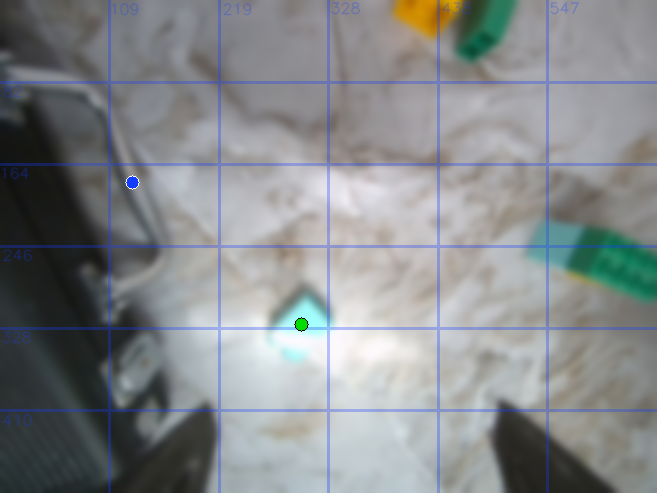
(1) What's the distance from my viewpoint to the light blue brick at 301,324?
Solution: 8 inches
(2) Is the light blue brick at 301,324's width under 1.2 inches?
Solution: no
